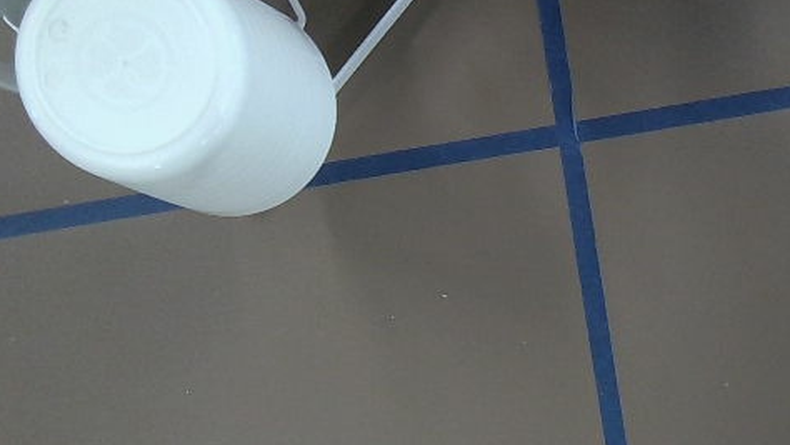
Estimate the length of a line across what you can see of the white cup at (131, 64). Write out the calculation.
Physical size: about 9.7 cm
Endpoints: (26, 15), (325, 154)
Apparent size = sqrt((325 - 26)^2 + (154 - 15)^2) = 330 px
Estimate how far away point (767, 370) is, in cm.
35.6
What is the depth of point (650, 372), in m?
0.36
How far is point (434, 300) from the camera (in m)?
0.35
